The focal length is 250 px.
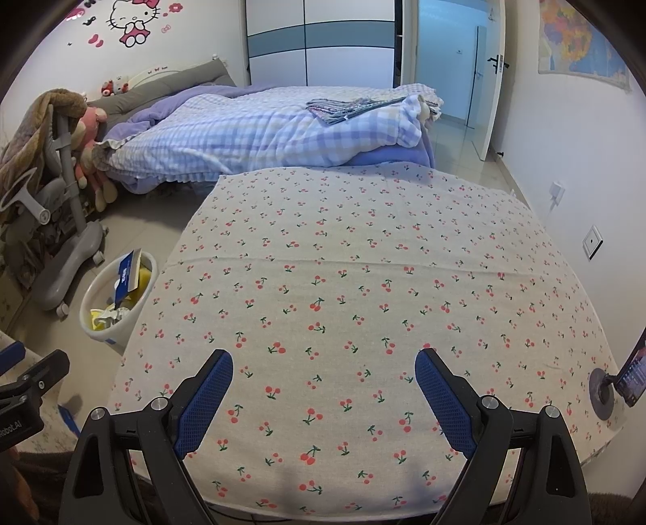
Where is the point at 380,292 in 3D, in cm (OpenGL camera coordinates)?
(6.3, -0.9, -28.3)

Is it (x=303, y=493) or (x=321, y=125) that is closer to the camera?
(x=303, y=493)

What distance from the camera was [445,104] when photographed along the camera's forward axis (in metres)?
2.717

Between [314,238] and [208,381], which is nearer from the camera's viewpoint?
[208,381]

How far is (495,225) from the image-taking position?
0.383 meters

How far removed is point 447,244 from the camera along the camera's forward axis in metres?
0.343

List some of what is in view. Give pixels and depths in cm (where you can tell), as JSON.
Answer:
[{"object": "cherry-print tablecloth", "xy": [363, 263], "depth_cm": 31.2}, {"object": "stand", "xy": [601, 395]}]

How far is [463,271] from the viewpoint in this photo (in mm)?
305

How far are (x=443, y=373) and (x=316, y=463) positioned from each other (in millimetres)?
144

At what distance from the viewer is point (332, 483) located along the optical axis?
15.1 cm

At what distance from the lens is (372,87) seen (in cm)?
173.6

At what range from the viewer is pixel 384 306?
0.884 ft

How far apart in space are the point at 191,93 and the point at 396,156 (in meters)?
1.532

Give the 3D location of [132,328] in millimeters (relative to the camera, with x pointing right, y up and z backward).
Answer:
(-280, -65, -279)

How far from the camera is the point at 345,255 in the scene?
0.325 metres

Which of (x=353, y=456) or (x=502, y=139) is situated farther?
(x=502, y=139)

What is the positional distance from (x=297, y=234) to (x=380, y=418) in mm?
268

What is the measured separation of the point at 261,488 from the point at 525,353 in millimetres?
310
